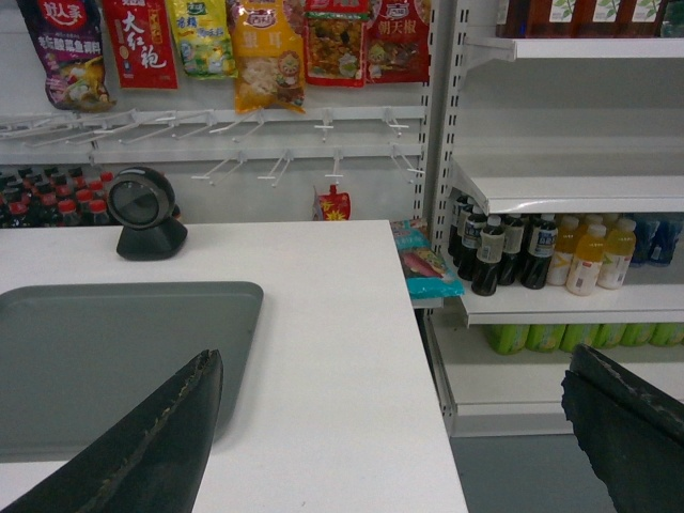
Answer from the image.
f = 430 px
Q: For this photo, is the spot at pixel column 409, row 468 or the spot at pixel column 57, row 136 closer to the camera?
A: Of the spot at pixel column 409, row 468 and the spot at pixel column 57, row 136, the lower depth value goes to the spot at pixel column 409, row 468.
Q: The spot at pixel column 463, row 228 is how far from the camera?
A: The scene depth at the spot at pixel column 463, row 228 is 114.2cm.
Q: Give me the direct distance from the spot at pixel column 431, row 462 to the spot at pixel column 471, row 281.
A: A straight line from the spot at pixel column 431, row 462 to the spot at pixel column 471, row 281 would be 81.6cm long.
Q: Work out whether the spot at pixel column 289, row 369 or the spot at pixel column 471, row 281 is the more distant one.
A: Of the spot at pixel column 289, row 369 and the spot at pixel column 471, row 281, the one sitting further away is the spot at pixel column 471, row 281.
